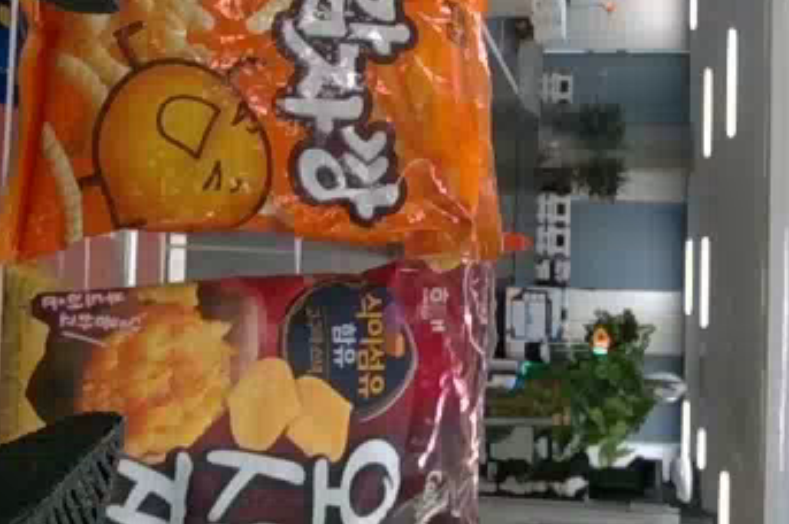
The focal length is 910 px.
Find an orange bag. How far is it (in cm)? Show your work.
Position in the image: (263, 88)
Endpoints: (21, 104), (488, 102)
Size in the image = sqrt((488 - 21)^2 + (104 - 102)^2) = 467 px
Actual size ≈ 21.3 cm
Depth = focal length * actual size / size in the image = 910 * 21.3 / 467 = 41.5 cm
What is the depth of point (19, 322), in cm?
39.0
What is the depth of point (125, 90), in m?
0.390
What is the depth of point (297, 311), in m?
0.427
